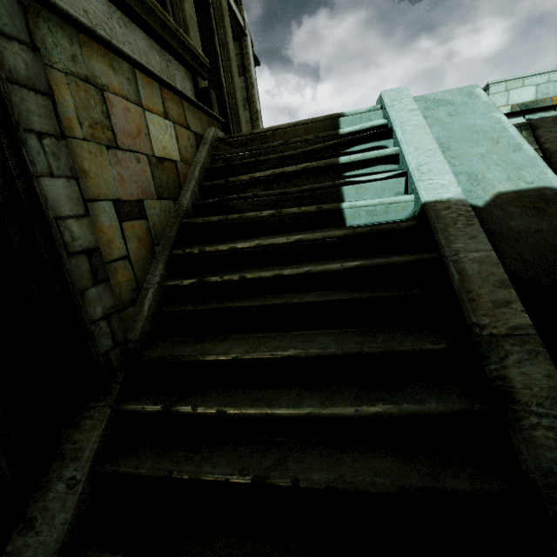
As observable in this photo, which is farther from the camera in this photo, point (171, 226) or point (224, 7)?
point (224, 7)

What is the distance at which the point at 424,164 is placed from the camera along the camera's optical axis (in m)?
2.64

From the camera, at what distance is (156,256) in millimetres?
2723

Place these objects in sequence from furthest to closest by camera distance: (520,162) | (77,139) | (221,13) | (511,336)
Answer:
(221,13) → (520,162) → (77,139) → (511,336)

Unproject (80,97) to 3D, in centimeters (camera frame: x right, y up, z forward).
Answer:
(-145, 133, 204)

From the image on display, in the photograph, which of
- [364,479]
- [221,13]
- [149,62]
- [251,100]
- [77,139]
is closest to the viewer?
[364,479]

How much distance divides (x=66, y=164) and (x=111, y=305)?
38.7 inches

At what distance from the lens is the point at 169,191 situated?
3.06 metres

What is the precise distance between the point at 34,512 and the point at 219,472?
1112 millimetres

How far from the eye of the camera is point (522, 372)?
1.50 meters

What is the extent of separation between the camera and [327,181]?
3.18 m

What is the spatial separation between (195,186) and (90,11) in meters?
1.68

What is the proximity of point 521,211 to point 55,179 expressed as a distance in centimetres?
338

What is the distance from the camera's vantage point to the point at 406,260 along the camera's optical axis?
7.14ft

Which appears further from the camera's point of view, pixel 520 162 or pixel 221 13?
pixel 221 13

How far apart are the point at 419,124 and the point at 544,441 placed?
3.02 meters

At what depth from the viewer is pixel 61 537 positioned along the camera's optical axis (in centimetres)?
153

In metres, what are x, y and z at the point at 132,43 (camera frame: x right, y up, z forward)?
(-1.56, 2.51, 2.97)

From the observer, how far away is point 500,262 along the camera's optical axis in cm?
204

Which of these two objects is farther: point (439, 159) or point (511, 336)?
point (439, 159)

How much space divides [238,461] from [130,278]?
5.44 feet

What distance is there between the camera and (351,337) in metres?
2.00

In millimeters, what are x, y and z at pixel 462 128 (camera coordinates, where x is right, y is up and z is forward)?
(1989, 1622, 3010)
